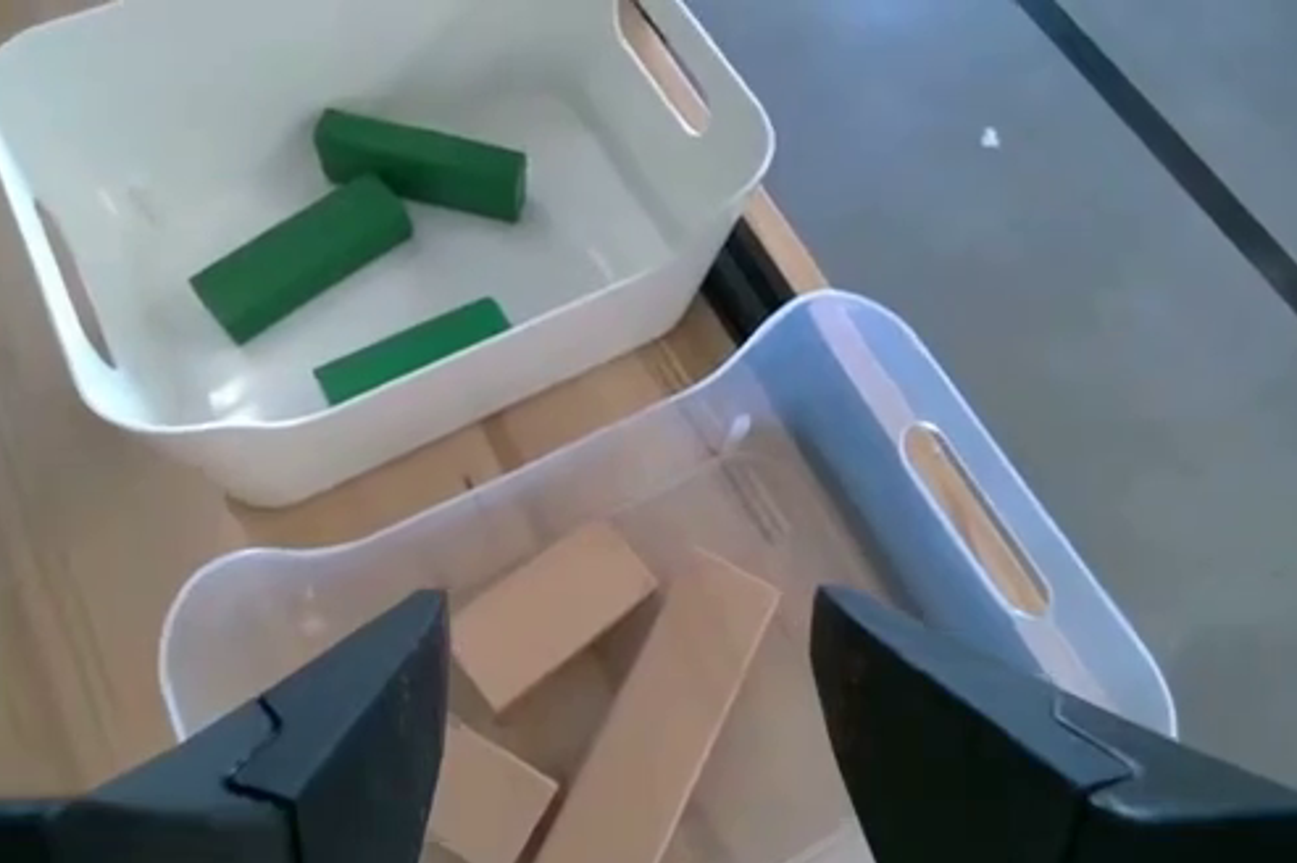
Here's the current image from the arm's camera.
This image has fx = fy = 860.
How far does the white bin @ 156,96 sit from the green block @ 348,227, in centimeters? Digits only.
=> 7
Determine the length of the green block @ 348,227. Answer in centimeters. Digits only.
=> 8
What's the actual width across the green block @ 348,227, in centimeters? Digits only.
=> 3
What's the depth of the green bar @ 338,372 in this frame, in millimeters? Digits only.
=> 273
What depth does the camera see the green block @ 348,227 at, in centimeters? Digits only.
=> 30
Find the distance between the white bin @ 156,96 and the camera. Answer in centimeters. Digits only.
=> 28
